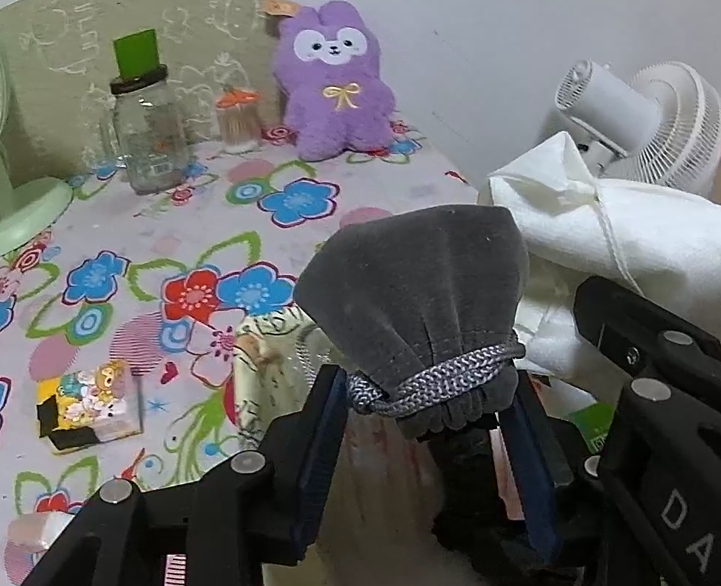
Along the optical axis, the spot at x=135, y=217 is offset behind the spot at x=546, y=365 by 32.5 centimetres.
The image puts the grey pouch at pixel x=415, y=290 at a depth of 9.8 centimetres.
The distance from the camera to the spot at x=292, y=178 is 49.1 centimetres.
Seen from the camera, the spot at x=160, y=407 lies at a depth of 27.0 centimetres.
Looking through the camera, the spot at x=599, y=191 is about 10.3 centimetres away.
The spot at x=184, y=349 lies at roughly 30.7 centimetres from the camera.
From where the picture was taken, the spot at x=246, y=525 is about 6.7 centimetres away.
